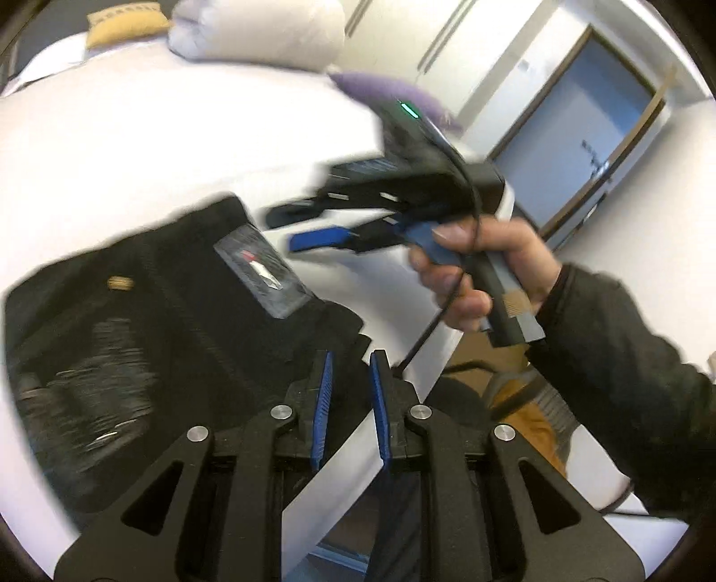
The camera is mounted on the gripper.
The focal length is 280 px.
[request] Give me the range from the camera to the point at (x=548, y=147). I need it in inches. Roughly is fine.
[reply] about 66 inches
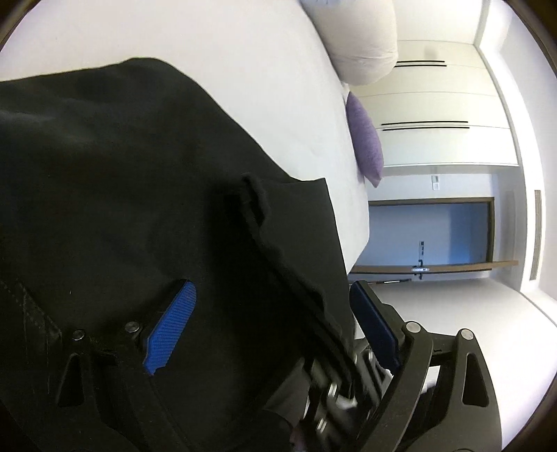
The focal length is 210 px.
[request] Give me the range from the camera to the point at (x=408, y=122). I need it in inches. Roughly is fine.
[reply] about 78 inches
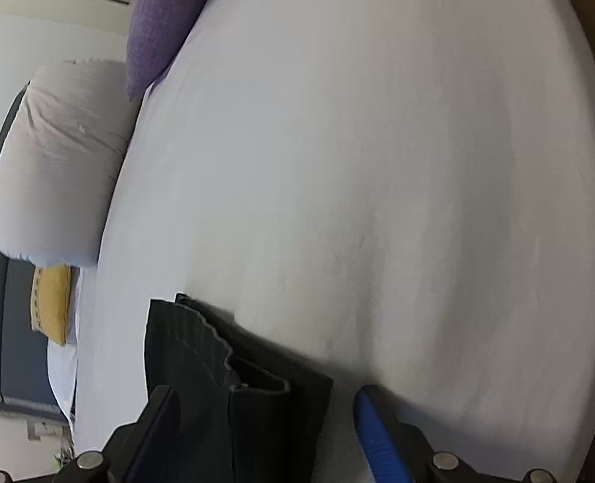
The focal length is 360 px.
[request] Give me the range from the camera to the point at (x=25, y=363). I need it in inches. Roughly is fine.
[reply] about 56 inches
